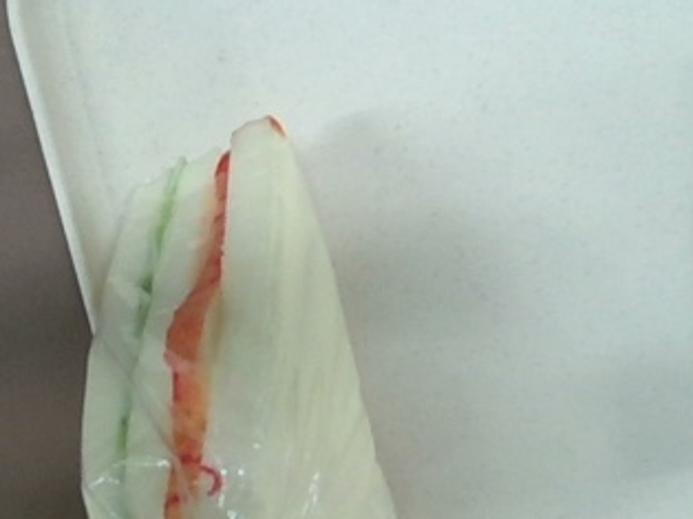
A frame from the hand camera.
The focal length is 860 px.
**Question:** Find the distance between pixel x=265, y=80 and the camera. Round it.
**Answer:** 22 cm from the camera.

**Question:** Distance, the tray seen at x=592, y=118 to the sandwich seen at x=237, y=427? Round it.
**Answer:** roughly 12 cm

**Question:** Please give distance of pixel x=171, y=248 from pixel x=468, y=352. Round it.
**Answer:** Best guess: 9 cm.

**Question:** Distance from pixel x=265, y=80 to pixel x=638, y=98? Round it.
**Answer:** ~9 cm

**Question:** How far into the scene is the tray seen at x=592, y=118, counting from the camera? Round it.
**Answer:** About 22 cm from the camera.

